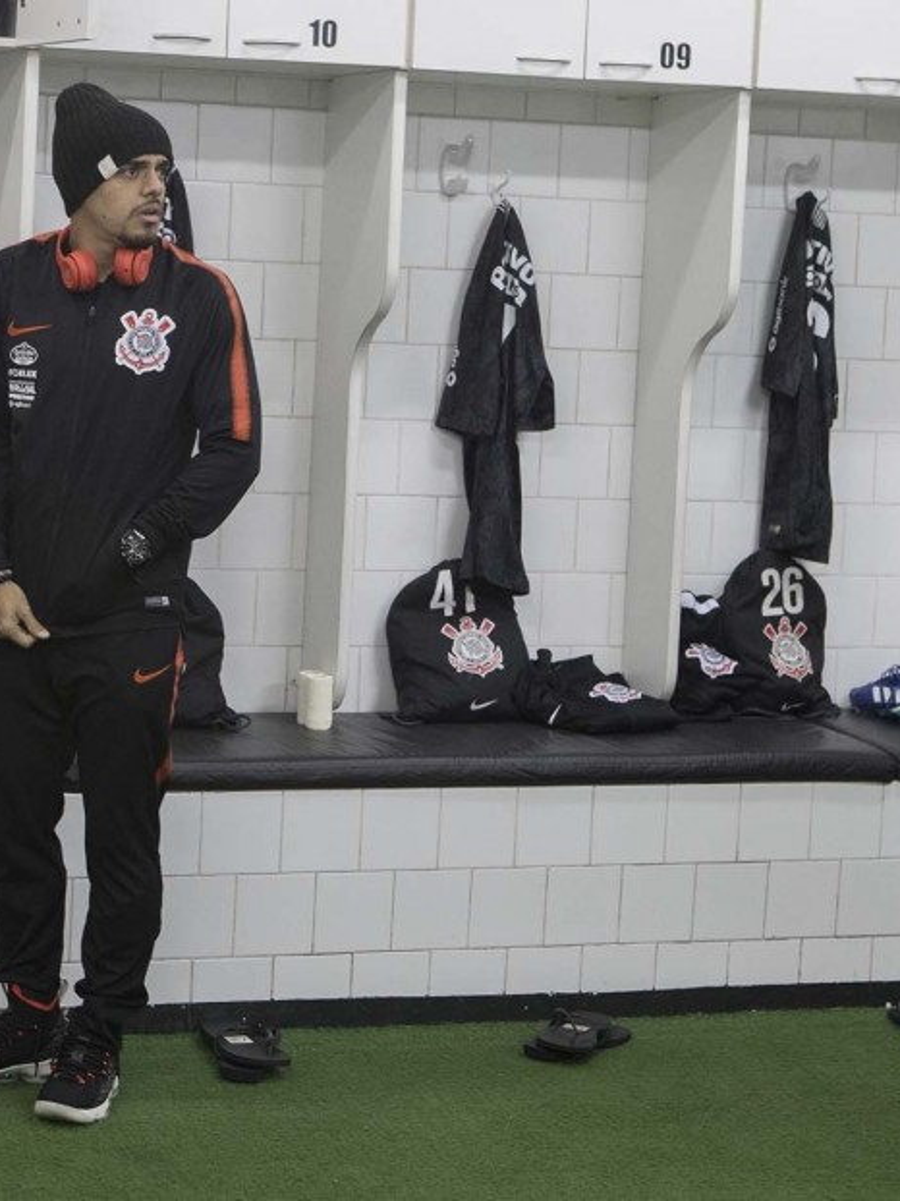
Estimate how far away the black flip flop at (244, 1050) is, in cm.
424.2
